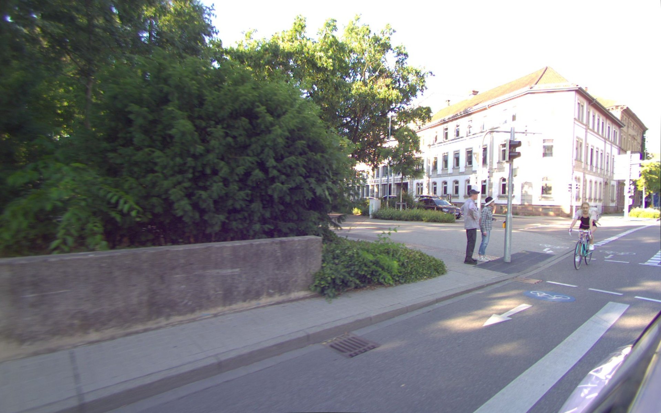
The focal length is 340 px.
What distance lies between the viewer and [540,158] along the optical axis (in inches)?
1330

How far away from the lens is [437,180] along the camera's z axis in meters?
49.9

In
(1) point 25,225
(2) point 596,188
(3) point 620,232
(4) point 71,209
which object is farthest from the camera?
(2) point 596,188

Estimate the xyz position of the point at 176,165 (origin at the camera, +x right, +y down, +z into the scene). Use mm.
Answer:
(-2063, -488, 4718)

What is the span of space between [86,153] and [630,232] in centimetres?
2148

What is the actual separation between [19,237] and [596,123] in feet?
164

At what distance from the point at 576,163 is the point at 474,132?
38.9ft

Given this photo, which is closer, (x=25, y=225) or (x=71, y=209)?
(x=71, y=209)

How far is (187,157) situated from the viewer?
4.62 metres

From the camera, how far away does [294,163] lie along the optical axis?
539cm

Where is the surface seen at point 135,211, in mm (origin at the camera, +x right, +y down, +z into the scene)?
(-2268, 103, 4072)

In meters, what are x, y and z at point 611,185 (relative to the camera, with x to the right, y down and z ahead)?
(37.55, -2.13, 44.97)

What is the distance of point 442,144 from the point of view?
48712 mm

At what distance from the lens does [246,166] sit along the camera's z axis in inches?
205

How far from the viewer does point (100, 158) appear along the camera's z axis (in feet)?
15.9

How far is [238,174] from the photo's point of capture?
202 inches

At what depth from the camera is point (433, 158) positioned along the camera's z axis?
51.1 m

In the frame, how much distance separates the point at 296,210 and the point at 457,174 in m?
44.8

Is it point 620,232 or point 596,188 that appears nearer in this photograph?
point 620,232

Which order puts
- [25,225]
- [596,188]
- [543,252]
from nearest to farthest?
[25,225] < [543,252] < [596,188]

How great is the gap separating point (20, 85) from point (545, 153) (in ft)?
128

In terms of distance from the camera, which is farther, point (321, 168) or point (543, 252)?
point (543, 252)

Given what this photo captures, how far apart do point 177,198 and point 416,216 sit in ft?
63.1
